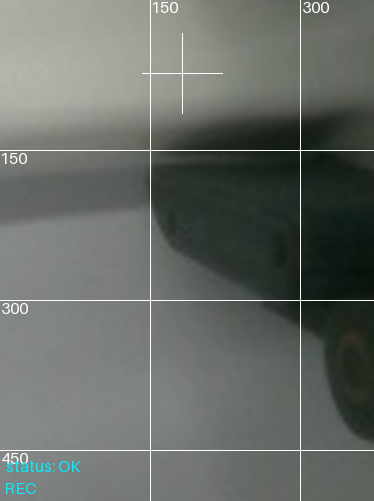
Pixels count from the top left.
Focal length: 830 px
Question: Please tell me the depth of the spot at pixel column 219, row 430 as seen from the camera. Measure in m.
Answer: 0.110 metres from the camera.

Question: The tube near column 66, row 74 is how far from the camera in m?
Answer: Somewhere near 0.096 metres.

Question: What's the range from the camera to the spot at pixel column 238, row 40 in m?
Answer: Its depth is about 0.087 metres.

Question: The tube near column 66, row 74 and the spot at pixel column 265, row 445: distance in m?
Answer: My estimate is 0.052 metres.

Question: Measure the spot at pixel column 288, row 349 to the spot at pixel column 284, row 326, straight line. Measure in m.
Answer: Around 0.003 metres.

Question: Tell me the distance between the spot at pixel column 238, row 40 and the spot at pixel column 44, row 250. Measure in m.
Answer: I get 0.041 metres.

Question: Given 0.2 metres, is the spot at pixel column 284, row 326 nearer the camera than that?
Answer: yes

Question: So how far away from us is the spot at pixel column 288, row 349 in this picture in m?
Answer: About 0.112 metres.

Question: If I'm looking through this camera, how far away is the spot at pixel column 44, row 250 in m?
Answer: Maybe 0.112 metres.

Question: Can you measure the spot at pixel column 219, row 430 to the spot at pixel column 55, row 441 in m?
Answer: Looks like 0.020 metres.

